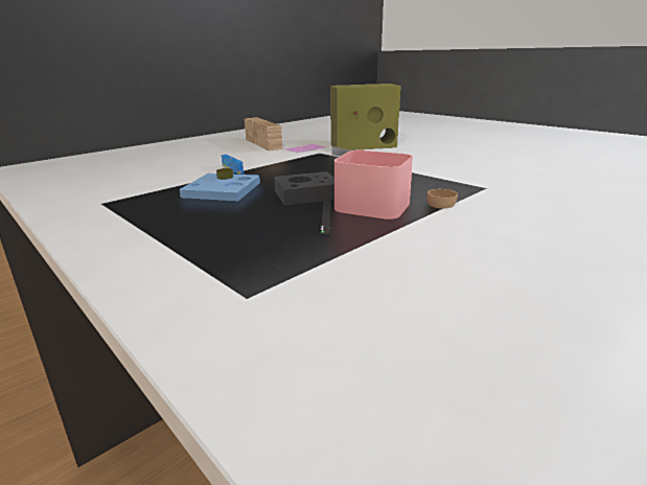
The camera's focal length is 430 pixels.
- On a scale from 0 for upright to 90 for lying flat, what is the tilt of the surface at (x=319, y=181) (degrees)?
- roughly 88 deg
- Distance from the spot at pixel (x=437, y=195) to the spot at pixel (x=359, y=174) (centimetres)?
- roughly 15 cm
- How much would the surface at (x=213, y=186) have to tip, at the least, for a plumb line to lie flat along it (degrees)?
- roughly 89 deg
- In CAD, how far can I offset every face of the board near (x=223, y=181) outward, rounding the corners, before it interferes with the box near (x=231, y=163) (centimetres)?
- roughly 4 cm
